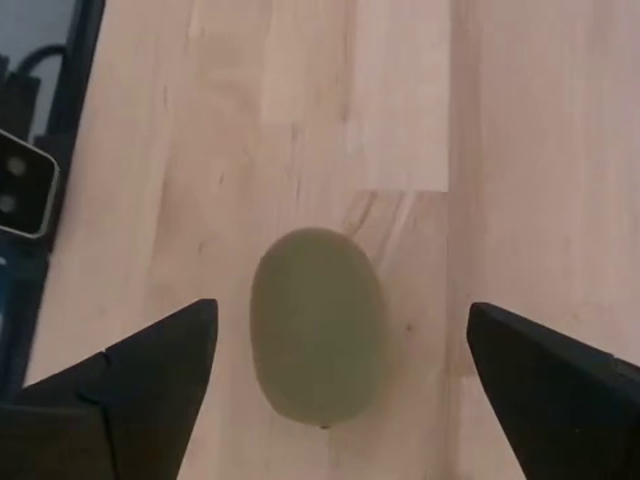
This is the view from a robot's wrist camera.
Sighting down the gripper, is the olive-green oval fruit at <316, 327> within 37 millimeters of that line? yep
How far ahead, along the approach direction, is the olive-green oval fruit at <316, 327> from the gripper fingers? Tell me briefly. 30 millimeters or so.
